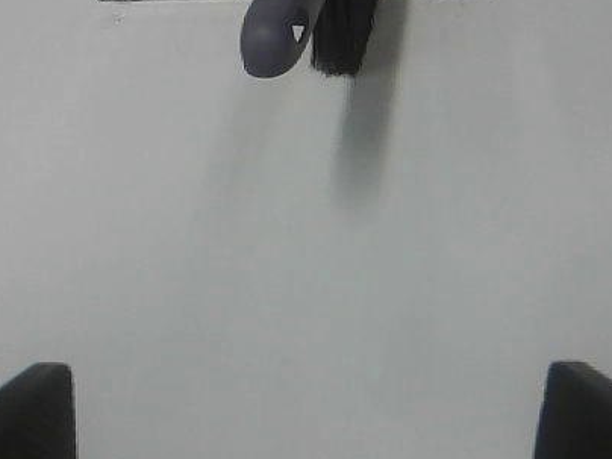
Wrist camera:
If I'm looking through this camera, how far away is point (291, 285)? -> I'd estimate 0.407 metres.
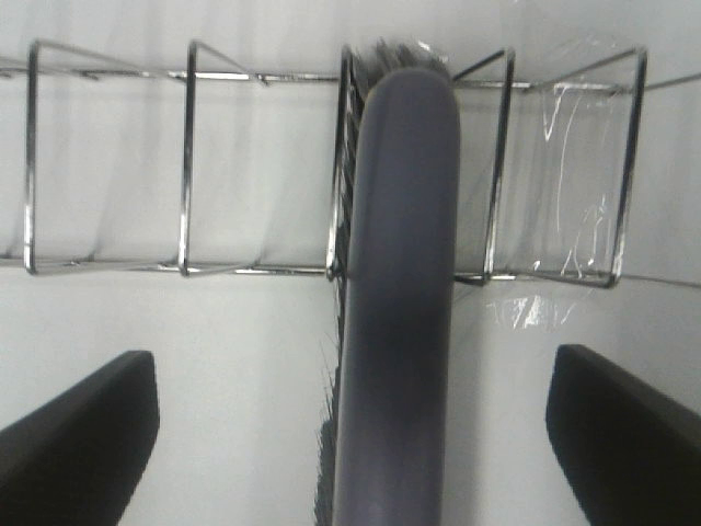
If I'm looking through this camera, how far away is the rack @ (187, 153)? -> I'd estimate 0.246 metres.
